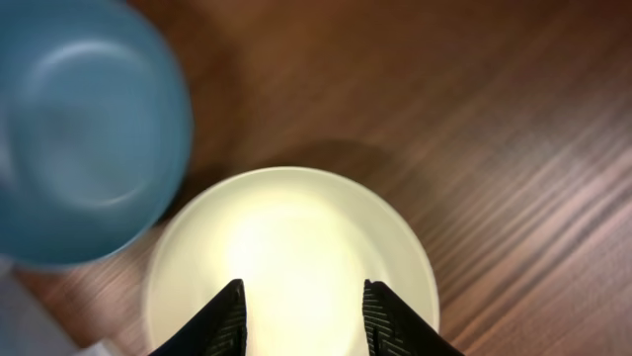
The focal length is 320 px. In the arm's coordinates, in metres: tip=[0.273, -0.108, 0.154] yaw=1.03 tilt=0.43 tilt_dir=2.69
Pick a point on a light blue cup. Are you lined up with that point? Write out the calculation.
Light blue cup: at (97, 123)
Going straight down, the gripper lands at: (321, 219)
Error right in the picture ~ -0.192 m
Error up in the picture ~ 0.078 m
Picture right, in the arm's axes = (cos(yaw), sin(yaw)) = (cos(1.03), sin(1.03)) = (0.515, 0.857)
Picture up, in the arm's axes = (-sin(yaw), cos(yaw)) = (-0.857, 0.515)
Move = error right * picture right + error up * picture up = -0.192 * (0.515, 0.857) + 0.078 * (-0.857, 0.515) = (-0.166, -0.124) m
Goal = tip + move = (0.273, -0.108) + (-0.166, -0.124) = (0.107, -0.232) m
Length of the move = sqrt((-0.166)**2 + (-0.124)**2) = 0.207 m
Lined up (within 0.02 m)? 0.207 >= 0.02, so no
